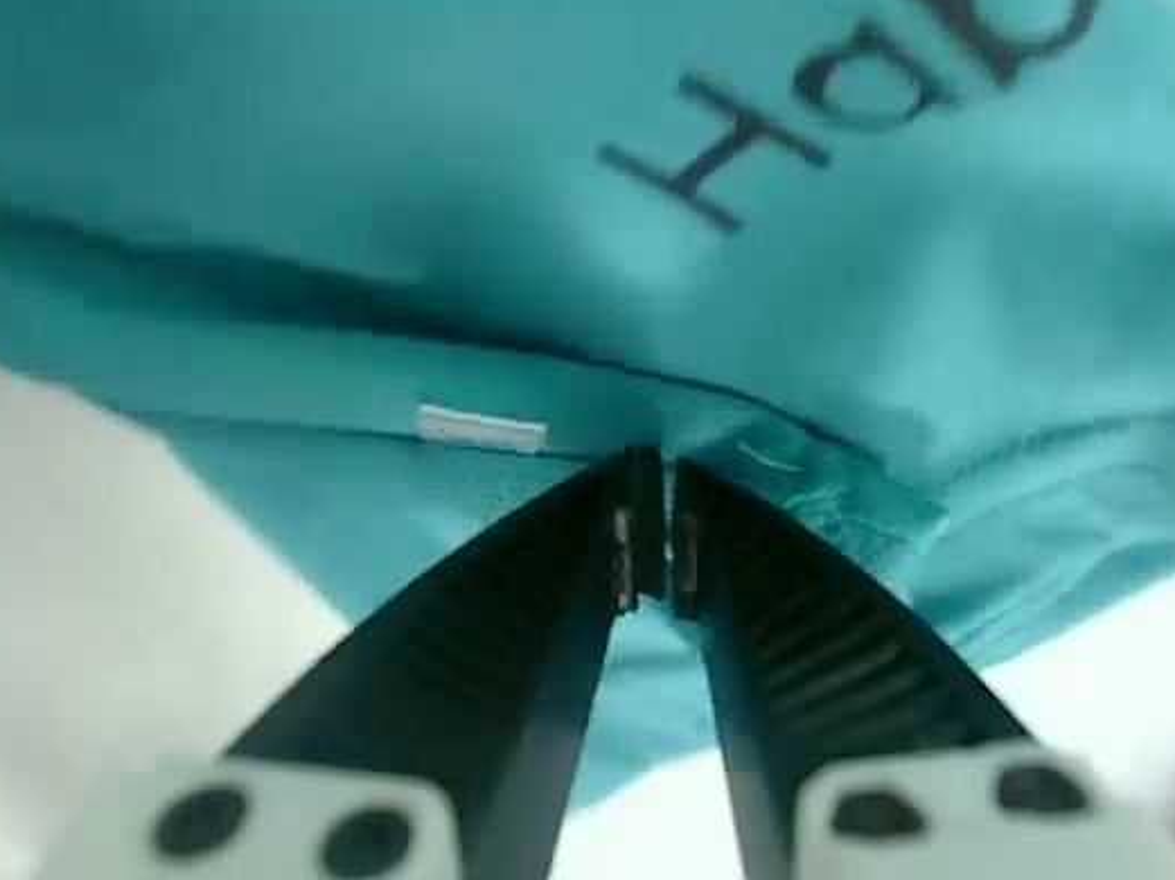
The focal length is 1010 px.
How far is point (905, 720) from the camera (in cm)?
8.6
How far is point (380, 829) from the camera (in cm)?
7.1
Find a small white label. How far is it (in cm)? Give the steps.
Pixel: (481, 429)
Edge pixels: (415, 420), (544, 442)
Size in the image = √((544 - 415)² + (442 - 420)²) = 131 px
Actual size ≈ 1.8 cm
Depth = focal length × actual size / size in the image = 1010 × 1.8 / 131 = 13.9 cm
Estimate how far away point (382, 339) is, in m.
0.140
